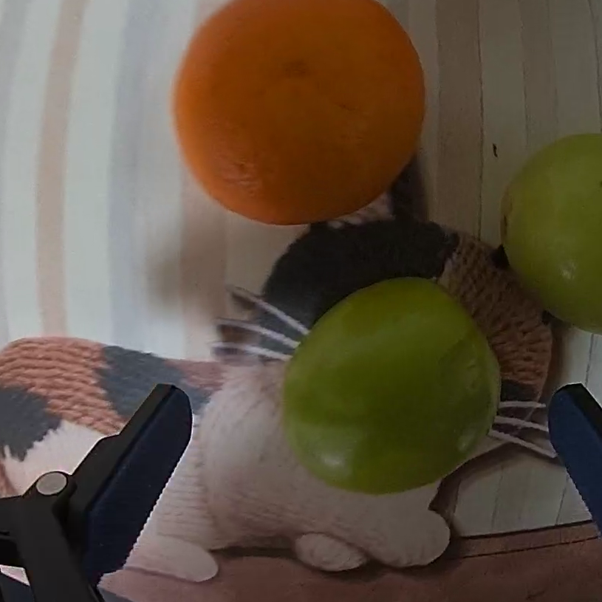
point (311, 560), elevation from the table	0 millimetres
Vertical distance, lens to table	137 millimetres
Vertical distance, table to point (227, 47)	47 millimetres
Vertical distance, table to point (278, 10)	46 millimetres
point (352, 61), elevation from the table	46 millimetres
